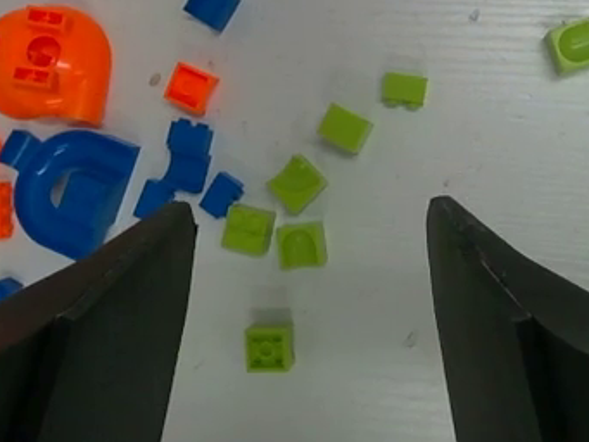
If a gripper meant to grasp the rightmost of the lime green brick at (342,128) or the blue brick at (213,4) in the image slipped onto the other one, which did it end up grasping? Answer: the blue brick
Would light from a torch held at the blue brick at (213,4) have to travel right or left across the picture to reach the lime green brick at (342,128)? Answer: right
